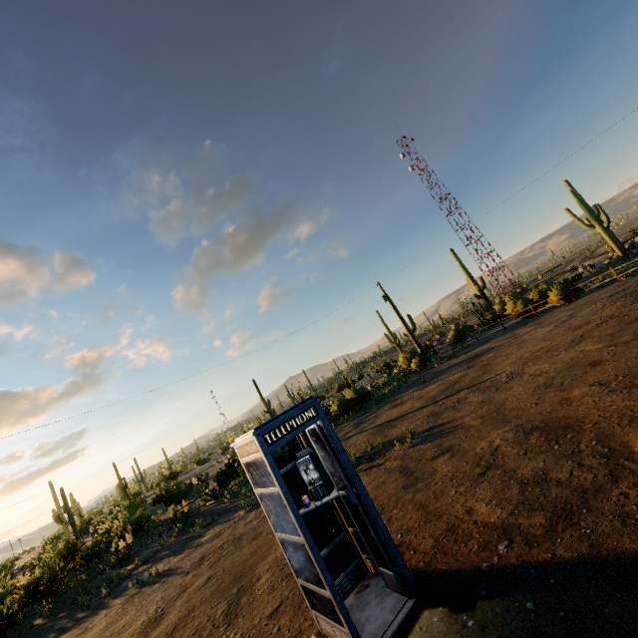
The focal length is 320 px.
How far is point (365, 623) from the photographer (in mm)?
3713

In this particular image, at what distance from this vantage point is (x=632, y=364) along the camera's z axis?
678cm

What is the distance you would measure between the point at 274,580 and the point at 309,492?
9.85 feet

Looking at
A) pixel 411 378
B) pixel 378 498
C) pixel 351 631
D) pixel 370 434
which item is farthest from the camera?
pixel 411 378

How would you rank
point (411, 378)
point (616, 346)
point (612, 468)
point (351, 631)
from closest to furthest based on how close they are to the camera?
point (351, 631), point (612, 468), point (616, 346), point (411, 378)

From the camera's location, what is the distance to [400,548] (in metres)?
5.05

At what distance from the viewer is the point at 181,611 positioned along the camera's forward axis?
6.94 m

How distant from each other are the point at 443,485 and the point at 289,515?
12.5 feet

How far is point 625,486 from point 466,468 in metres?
2.82

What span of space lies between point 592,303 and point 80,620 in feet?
77.6

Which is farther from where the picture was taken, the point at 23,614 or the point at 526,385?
the point at 23,614

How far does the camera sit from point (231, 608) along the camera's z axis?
6.00 m

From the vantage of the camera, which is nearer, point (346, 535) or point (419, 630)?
point (419, 630)

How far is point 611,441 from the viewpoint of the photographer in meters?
4.80

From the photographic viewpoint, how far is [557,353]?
1027cm

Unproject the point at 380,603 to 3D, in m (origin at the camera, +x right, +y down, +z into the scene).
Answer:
(0.75, 3.46, 3.88)

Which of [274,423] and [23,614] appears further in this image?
[23,614]

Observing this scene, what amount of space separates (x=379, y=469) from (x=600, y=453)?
5.58 metres

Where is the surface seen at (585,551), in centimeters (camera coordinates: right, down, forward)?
(276, 241, 330)

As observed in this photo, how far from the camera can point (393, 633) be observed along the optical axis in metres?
3.41

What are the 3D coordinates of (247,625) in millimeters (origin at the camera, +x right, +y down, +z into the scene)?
(-1163, 5000, 5203)

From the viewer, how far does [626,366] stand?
6.85 metres

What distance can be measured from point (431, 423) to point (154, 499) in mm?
31177
